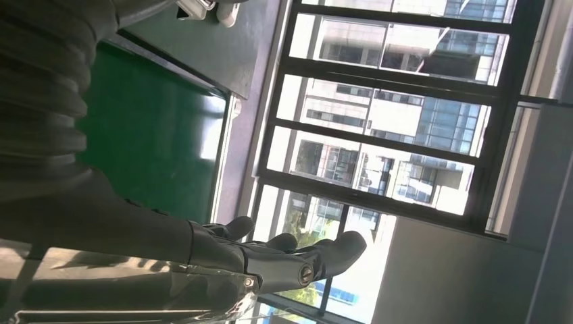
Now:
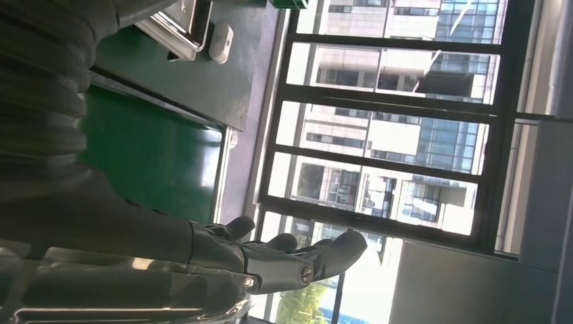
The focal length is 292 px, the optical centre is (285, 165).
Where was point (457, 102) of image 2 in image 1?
[461, 83]
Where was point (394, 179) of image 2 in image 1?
[392, 160]
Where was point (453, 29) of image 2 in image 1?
[463, 6]
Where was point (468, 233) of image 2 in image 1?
[461, 213]
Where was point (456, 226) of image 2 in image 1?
[450, 206]
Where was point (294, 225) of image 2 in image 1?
[291, 201]
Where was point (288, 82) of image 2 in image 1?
[291, 55]
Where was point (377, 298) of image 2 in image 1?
[368, 272]
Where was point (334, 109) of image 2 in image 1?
[335, 86]
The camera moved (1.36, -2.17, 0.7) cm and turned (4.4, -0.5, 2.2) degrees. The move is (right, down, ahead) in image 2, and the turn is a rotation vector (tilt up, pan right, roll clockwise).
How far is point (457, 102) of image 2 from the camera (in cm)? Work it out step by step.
Same point in image 1: (461, 83)
Lens distortion: small
Corrected for the turn = (461, 83) rotated by (-4.4, 0.5, -2.2) degrees = (458, 100)
Shift in y = 100 − 102 = -2 px, too small to triangulate
Depth by eye ≈ 224.7 cm
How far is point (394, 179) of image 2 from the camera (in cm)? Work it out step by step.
Same point in image 1: (392, 160)
Lens distortion: small
Corrected for the turn = (392, 160) rotated by (-4.4, 0.5, -2.2) degrees = (395, 178)
Shift in x = 395 − 394 = 1 px, too small to triangulate
Depth by eye ≈ 235.0 cm
